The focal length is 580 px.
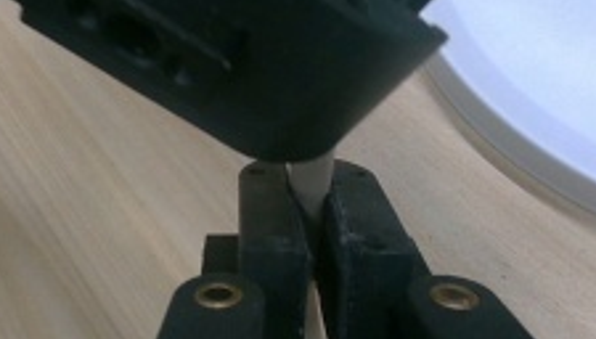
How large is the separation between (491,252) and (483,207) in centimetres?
1.3

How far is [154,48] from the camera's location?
0.06 m

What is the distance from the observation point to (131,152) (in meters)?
0.18

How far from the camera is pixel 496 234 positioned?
0.16 meters

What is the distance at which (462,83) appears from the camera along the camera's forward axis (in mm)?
173

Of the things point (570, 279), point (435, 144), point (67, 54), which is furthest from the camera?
point (67, 54)

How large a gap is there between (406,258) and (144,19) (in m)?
0.04

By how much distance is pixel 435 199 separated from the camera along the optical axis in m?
0.17

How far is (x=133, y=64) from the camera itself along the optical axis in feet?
0.19

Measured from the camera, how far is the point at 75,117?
0.19 m

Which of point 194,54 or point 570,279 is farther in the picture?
point 570,279

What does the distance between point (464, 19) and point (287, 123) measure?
14.1 cm

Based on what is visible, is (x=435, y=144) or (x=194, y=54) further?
(x=435, y=144)

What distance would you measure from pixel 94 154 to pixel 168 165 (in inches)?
1.00

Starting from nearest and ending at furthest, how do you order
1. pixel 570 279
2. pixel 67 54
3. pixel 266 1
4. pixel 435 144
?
pixel 266 1 < pixel 570 279 < pixel 435 144 < pixel 67 54

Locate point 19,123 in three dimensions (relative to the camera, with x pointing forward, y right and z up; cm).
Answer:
(18.7, -9.4, 1.6)

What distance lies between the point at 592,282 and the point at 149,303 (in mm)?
116

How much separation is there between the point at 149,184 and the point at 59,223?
1.16 inches

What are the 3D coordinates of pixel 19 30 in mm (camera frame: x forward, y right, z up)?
(207, -104, 52)

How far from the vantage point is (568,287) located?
0.15 metres

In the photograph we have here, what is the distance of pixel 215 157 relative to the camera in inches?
6.97

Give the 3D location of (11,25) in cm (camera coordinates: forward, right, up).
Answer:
(20.9, -10.8, 5.5)

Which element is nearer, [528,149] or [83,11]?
[83,11]
